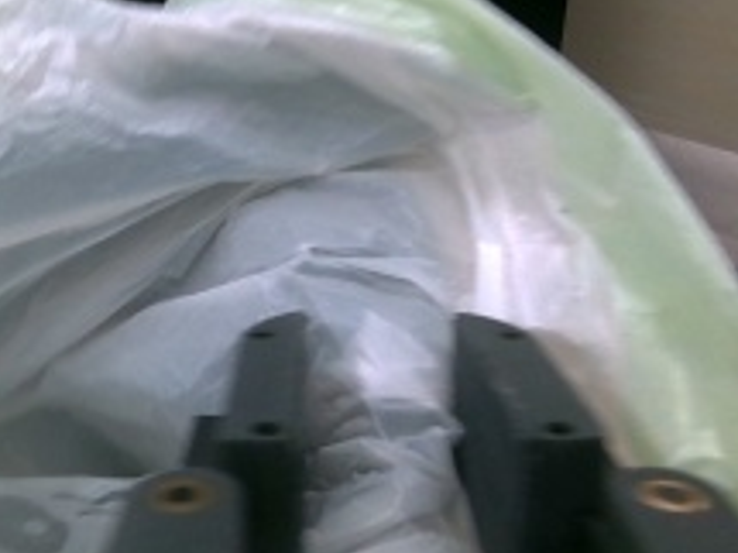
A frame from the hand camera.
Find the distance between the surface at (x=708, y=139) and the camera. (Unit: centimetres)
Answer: 162.4 centimetres
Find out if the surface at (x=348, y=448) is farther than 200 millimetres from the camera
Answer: no
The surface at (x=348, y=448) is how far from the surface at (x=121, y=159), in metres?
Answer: 0.068 metres
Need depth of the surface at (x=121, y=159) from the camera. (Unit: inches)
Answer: 5.2 inches
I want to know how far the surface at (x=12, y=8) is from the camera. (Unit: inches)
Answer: 5.6 inches
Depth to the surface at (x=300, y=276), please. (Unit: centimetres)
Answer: 13.1 centimetres
